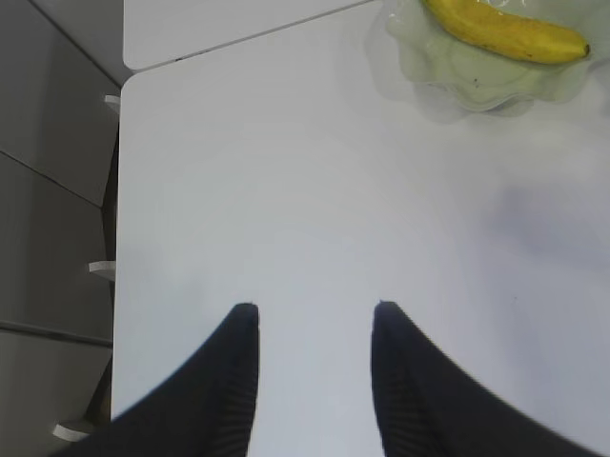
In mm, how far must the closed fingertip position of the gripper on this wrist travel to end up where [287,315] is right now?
353

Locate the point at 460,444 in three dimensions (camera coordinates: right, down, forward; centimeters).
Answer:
(2.1, 3.1, 6.3)

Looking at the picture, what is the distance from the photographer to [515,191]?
1.486ft

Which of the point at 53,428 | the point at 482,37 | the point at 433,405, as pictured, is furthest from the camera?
the point at 53,428

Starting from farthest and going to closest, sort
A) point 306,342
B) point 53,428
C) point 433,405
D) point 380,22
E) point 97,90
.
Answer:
point 97,90 > point 53,428 > point 380,22 > point 306,342 > point 433,405

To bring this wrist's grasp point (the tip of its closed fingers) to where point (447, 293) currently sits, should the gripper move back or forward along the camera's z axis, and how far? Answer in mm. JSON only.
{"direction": "forward", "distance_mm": 313}

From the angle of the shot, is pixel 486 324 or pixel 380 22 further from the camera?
pixel 380 22

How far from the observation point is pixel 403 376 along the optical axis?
0.287ft

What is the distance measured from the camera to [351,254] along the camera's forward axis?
0.47m

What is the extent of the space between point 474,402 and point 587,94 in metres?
0.49

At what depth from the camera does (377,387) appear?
0.11 metres

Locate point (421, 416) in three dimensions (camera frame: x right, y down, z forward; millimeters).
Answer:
(18, 32, 75)

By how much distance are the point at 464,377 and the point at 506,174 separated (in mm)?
418

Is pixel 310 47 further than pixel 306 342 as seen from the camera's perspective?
Yes

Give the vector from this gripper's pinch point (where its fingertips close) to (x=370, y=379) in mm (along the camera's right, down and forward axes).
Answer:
(56, 118, 303)

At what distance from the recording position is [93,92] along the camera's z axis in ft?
4.75

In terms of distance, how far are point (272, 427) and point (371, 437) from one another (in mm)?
90

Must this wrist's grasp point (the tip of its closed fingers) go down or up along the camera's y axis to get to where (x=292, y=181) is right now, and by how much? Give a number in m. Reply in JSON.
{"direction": "up", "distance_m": 0.067}

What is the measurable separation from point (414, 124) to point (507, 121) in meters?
0.09

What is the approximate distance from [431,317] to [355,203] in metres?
0.14

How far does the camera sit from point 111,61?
1471 mm

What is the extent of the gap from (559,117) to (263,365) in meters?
0.38

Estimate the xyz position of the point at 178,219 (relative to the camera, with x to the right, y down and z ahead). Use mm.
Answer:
(-146, 8, 542)

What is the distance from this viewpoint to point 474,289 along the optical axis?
429mm

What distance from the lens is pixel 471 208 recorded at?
45.8cm

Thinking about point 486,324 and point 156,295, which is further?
point 156,295

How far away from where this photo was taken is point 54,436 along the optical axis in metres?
1.11
